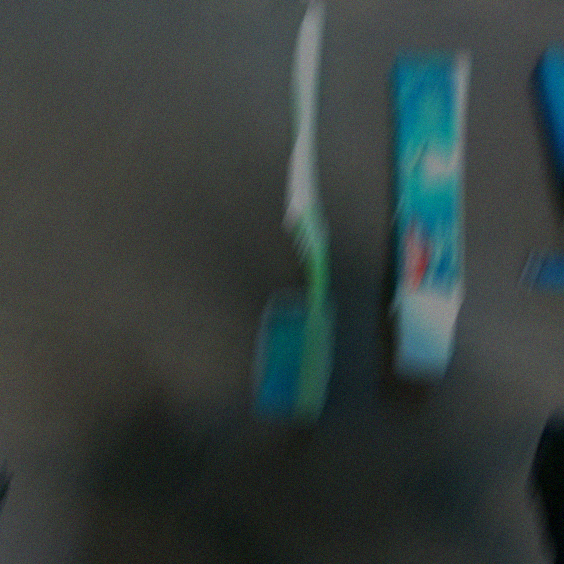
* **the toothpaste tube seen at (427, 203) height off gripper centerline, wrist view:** 2 millimeters up
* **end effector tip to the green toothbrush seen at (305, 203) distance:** 132 millimeters
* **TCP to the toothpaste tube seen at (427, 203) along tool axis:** 114 millimeters
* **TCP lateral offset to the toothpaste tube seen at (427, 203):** 61 millimeters to the right
